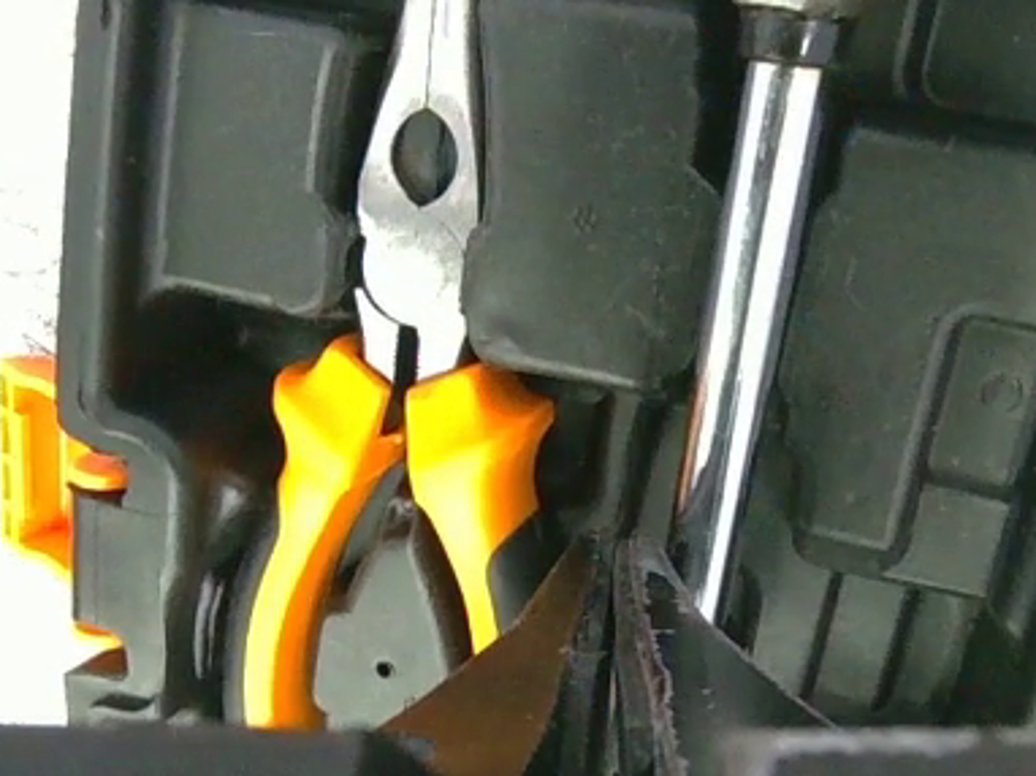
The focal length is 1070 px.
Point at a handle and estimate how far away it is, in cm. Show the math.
Pixel: (475, 424)
Edge pixels: (422, 509), (538, 505)
Span in pixels = sqrt((538 - 422)**2 + (509 - 505)**2) = 116 px
Real span ~ 1.7 cm
Distance from the camera = focal length * real span / span in pixels = 1070 * 1.7 / 116 = 15.7 cm
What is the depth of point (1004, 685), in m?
0.146
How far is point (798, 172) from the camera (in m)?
0.123
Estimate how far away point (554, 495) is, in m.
0.163
